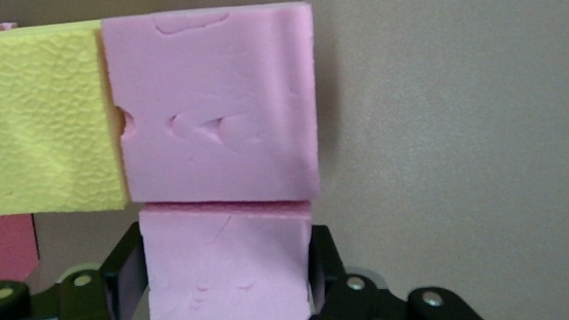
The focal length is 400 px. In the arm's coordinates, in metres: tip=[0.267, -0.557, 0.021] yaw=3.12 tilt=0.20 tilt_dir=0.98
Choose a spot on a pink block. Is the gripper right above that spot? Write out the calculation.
Pink block: pixel (222, 284)
Where the gripper would land: (230, 256)
Error right in the picture: about 0.002 m
Error up in the picture: about 0.007 m (measured in the arm's xy plane; from this camera angle, the point appears below the landing spot)
Picture right, in the arm's axes = (cos(yaw), sin(yaw)) = (cos(3.12), sin(3.12)) = (-1.000, 0.022)
Picture up, in the arm's axes = (-sin(yaw), cos(yaw)) = (-0.022, -1.000)
Move = error right * picture right + error up * picture up = 0.002 * (-1.000, 0.022) + 0.007 * (-0.022, -1.000) = (-0.002, -0.007) m
Target = tip + move = (0.267, -0.557) + (-0.002, -0.007) = (0.265, -0.564) m
Distance to move = sqrt((-0.002)^2 + (-0.007)^2) = 0.007 m
Lined up (within 0.02 m)? 0.007 < 0.02, so yes
